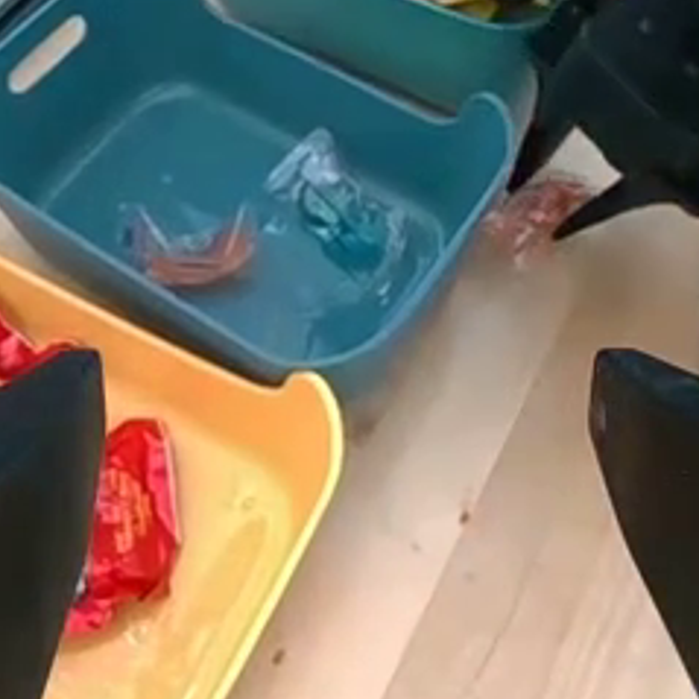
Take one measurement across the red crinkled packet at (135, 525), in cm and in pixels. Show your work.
Real size ~ 7.2 cm
Endpoints: (116, 613), (159, 421)
Size in pixels = sqrt((159 - 116)**2 + (613 - 421)**2) = 197 px
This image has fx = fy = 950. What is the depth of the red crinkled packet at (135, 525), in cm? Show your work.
Depth = focal length * real size / size in pixels = 950 * 7.2 / 197 = 34.7 cm
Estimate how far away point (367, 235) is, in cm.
41.8
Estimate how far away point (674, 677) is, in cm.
32.2
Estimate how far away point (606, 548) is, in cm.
34.7
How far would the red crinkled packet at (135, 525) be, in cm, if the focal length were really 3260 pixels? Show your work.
Depth = focal length * real size / size in pixels = 3260 * 7.2 / 197 = 119.1 cm
